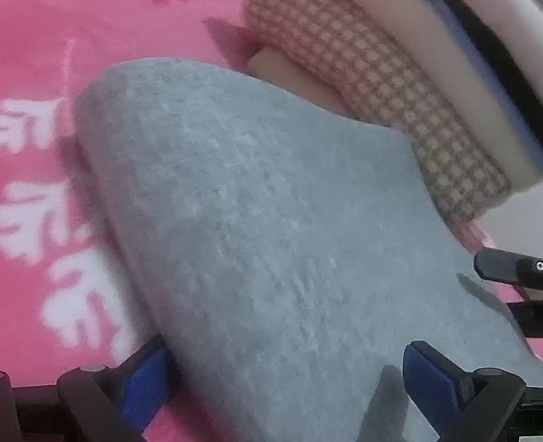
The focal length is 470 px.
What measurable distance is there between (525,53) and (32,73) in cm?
29.1

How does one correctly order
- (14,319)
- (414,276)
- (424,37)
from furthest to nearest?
1. (424,37)
2. (414,276)
3. (14,319)

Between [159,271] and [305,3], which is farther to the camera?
[305,3]

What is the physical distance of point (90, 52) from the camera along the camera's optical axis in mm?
251

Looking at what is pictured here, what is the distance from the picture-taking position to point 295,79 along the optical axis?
0.39m

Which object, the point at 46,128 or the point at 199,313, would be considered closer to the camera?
the point at 199,313

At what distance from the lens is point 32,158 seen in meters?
0.17

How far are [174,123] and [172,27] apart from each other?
0.24 m

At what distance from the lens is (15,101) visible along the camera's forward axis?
181mm

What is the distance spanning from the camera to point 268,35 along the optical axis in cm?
39.8

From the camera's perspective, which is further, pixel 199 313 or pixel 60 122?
pixel 60 122

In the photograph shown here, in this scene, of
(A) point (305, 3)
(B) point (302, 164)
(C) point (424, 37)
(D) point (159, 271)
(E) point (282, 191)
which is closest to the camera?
(D) point (159, 271)

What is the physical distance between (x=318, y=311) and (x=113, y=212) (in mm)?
77

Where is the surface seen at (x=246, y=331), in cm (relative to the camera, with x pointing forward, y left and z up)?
(13.0, 0.7, -3.1)

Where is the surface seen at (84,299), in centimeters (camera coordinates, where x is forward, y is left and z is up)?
(14.2, 6.1, -2.5)

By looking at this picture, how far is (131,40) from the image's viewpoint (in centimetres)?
29.7

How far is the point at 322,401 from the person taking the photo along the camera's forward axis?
0.13 metres

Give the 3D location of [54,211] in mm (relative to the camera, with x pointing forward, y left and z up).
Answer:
(158, 79, 4)

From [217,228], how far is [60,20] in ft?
0.68

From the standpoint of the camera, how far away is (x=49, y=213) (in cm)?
15.5

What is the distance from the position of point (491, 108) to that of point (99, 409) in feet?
1.01

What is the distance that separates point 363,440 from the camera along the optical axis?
0.424 ft

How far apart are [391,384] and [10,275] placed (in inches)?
5.18
